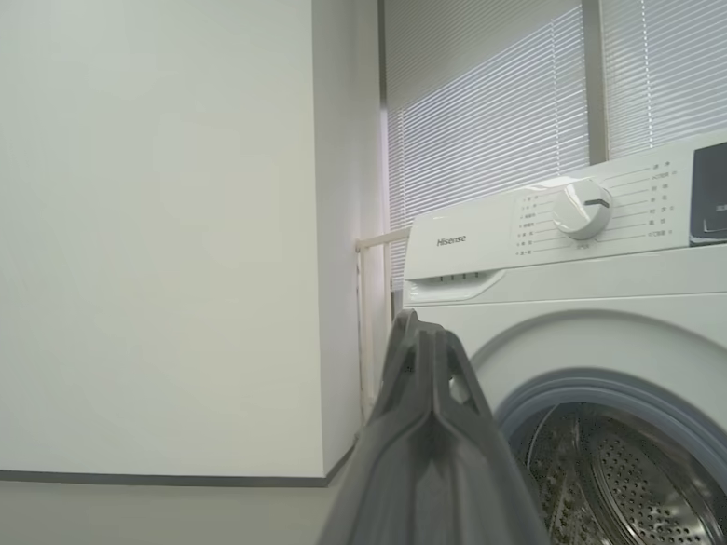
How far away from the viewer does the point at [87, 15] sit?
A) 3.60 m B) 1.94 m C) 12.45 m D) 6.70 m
B
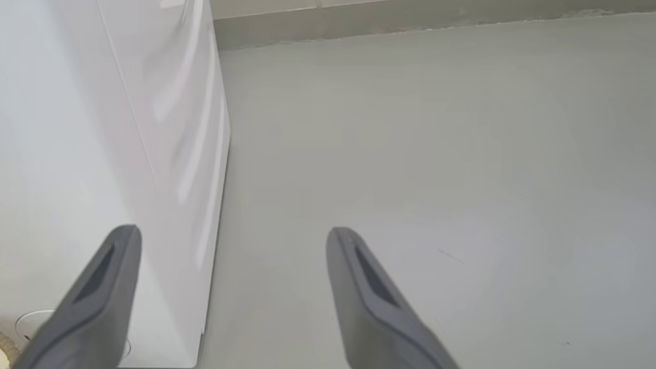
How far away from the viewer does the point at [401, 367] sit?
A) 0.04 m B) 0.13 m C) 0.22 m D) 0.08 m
D
